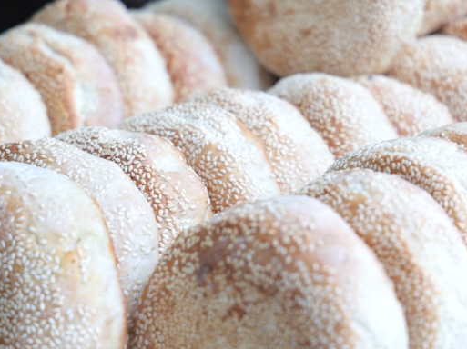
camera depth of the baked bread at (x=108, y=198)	47.1 cm
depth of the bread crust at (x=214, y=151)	53.0 cm
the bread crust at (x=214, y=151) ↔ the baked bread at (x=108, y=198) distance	8.5 cm
